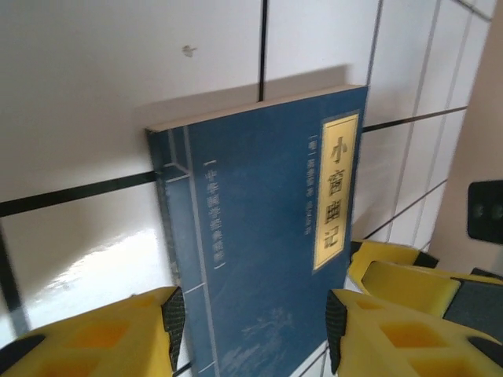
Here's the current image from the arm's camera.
Q: Is it accurate to tell a viewer of this photo that the dark blue book at (255, 178) sits on the right side of the yellow title label at (339, 133)?
(A) yes (B) no
A: (B)
Q: Suppose the photo fades out column by column, beginning on the right. Is the yellow title label at (339, 133) gone before the middle of the picture?
(A) no (B) yes
A: (B)
